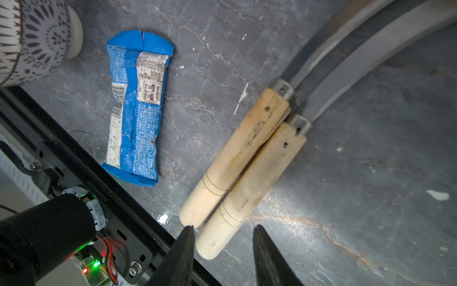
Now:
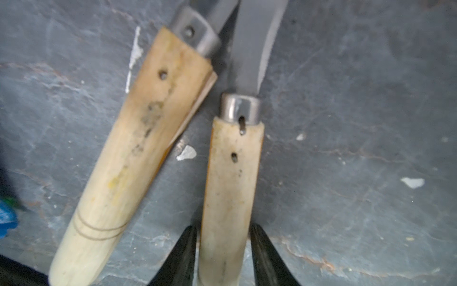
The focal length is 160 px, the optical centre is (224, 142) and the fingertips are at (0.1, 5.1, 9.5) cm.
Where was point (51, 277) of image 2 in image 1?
[182, 214]
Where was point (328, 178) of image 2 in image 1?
[361, 181]
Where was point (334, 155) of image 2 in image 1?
[365, 164]
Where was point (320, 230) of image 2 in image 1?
[356, 224]
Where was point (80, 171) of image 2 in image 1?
[197, 155]
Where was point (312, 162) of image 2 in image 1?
[348, 167]
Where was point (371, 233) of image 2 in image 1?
[403, 236]
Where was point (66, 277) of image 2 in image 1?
[192, 215]
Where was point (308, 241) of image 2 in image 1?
[345, 232]
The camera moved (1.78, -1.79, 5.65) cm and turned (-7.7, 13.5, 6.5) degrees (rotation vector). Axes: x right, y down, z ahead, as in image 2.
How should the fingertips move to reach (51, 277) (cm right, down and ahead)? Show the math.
In image 1: (182, 214)
Lens distortion: small
With the camera's turn undone = (182, 214) rotated by (7.7, -13.5, -6.5) degrees = (150, 201)
Parallax in x = 150 - 51 = 99 px
Pixels from centre = 150 - 224 = -74 px
Depth = (focal length · move right - pixels from centre · move ahead) / parallax = (160 · 1.78 - (-74) · 5.65) / 99 = (284.8 - (-418.1)) / 99 = 702.9 / 99 = 7.1 cm
Right of the camera ≈ -7.7 cm
Down from the camera ≈ 5.6 cm
Offset = (right, down, depth) - fingertips = (-7.7, 5.6, 7.1) - (0.1, 5.1, 9.5) = (-7.8, 0.5, -2.4) cm
Is that point where the fingertips would close? no
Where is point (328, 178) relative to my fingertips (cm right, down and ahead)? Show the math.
In image 1: (361, 181)
Lens distortion: small
With the camera's turn undone = (361, 181) rotated by (7.7, -13.5, -6.5) degrees = (306, 144)
Parallax in y = 144 - 178 = -34 px
Pixels from centre = 144 - 142 = 2 px
Depth = (focal length · move down - pixels from centre · move ahead) / parallax = (160 · (-1.79) - 2 · 5.65) / (-34) = (-286.4 - 11.3) / (-34) = -297.7 / (-34) = 8.8 cm
Right of the camera ≈ 5.7 cm
Down from the camera ≈ 1.8 cm
Offset = (right, down, depth) - fingertips = (5.7, 1.8, 8.8) - (0.1, 5.1, 9.5) = (5.6, -3.3, -0.7) cm
Is that point where the fingertips would close? no
